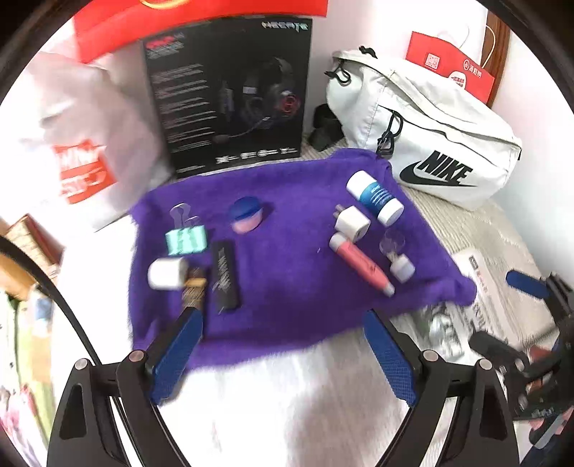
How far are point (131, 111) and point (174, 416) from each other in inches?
13.19

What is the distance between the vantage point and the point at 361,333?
19.5cm

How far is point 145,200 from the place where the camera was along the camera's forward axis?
23.6 centimetres

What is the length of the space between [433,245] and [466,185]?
16.3cm

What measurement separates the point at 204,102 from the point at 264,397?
0.335 metres

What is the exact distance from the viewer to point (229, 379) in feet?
0.556

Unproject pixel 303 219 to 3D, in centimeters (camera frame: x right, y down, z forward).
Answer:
(2.4, -3.7, 26.3)

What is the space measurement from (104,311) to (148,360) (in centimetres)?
21.2

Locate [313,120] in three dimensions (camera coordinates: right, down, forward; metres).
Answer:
(0.058, -0.254, 0.375)

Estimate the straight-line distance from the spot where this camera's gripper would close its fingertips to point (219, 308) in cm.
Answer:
8.9

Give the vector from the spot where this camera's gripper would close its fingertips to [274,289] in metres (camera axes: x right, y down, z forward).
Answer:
(-0.008, 0.004, 0.084)

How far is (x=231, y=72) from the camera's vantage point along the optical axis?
0.653 feet

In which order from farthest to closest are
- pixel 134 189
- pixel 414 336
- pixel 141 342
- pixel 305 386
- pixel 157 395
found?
pixel 134 189, pixel 414 336, pixel 305 386, pixel 141 342, pixel 157 395

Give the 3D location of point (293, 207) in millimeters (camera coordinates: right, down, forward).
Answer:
(13, -54, 273)

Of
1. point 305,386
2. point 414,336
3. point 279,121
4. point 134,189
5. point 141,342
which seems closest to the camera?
point 141,342

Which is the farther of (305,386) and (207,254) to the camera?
(207,254)

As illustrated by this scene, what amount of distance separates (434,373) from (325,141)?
0.384 meters

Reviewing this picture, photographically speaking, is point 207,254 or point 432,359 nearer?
point 432,359

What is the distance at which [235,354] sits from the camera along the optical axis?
0.520 feet

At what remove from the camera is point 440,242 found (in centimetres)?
21.3

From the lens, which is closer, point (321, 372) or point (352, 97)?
point (321, 372)

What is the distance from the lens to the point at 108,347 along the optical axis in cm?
17.0

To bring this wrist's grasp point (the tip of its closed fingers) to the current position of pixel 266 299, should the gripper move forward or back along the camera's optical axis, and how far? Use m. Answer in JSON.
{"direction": "forward", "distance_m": 0.078}

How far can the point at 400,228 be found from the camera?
259mm

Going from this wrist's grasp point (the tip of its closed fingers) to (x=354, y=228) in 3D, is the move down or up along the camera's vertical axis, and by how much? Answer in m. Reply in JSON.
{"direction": "up", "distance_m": 0.059}

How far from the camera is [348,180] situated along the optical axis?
290 mm

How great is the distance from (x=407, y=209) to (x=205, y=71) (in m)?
0.307
